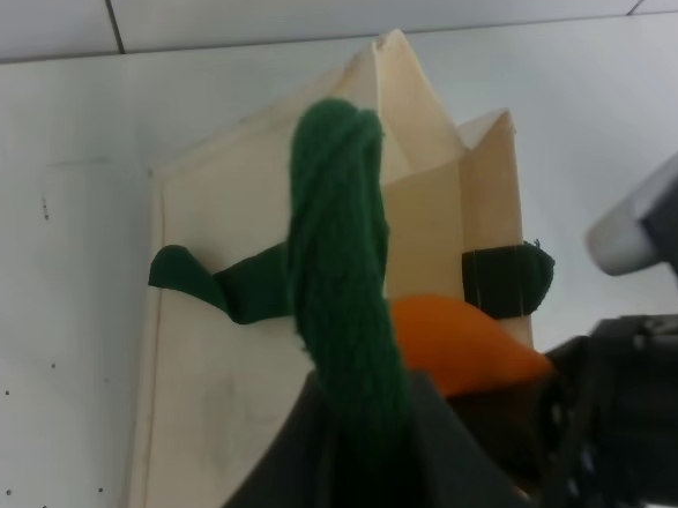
(1) How far would I have to move to get from pixel (68, 150) to the bag seen at (239, 351) in a straight line?
Solution: 181 mm
(2) What depth would a depth sensor at the camera report for the bag seen at (239, 351)?
Solution: 452 mm
(3) I want to know how far pixel (82, 490) is from the camera.
Solution: 439 mm
(4) distance from camera to pixel (86, 390)?
Solution: 451 mm
